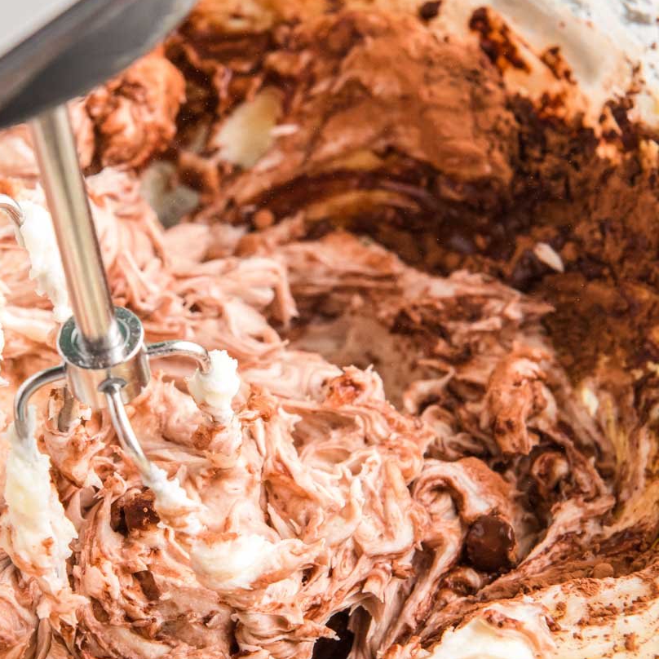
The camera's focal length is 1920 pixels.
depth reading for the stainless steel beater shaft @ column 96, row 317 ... 42.4 cm
